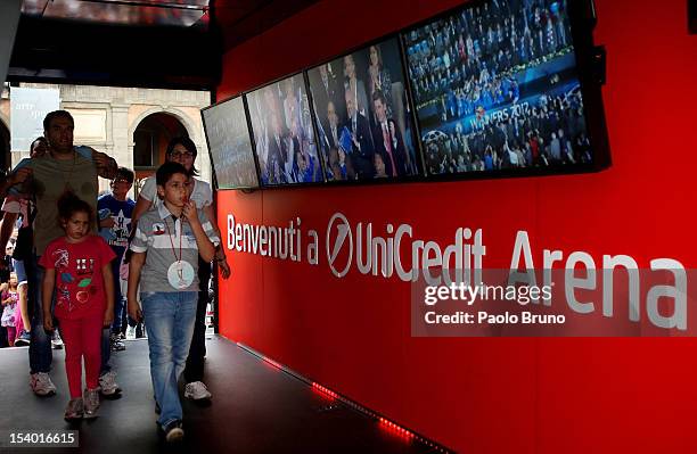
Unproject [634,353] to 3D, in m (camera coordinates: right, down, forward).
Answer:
(1.05, 0.46, 2.87)

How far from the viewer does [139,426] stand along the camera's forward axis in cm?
446

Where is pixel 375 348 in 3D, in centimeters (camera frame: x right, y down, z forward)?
(16, 72, 459)

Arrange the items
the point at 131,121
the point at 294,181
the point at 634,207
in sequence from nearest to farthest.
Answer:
the point at 634,207, the point at 294,181, the point at 131,121

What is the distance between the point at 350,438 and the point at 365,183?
1416mm

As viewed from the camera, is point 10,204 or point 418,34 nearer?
point 418,34

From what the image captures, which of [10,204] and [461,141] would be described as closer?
[461,141]

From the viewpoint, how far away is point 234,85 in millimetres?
6867

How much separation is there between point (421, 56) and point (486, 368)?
58.1 inches

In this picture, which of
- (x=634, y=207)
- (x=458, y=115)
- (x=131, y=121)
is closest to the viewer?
(x=634, y=207)

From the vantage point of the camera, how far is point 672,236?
8.89 ft

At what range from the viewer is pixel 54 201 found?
482cm

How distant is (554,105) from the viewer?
9.35ft

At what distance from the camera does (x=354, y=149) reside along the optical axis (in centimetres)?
447

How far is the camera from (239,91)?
670 cm

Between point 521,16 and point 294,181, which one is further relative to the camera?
point 294,181

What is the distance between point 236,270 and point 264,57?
78.6 inches

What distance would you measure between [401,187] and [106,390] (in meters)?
2.39

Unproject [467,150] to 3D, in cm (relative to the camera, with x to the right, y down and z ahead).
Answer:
(52, -33, 341)

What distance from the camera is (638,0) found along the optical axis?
9.18ft

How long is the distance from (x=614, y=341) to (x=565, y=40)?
1.14 metres

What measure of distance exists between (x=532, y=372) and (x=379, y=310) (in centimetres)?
131

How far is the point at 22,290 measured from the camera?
22.5 feet
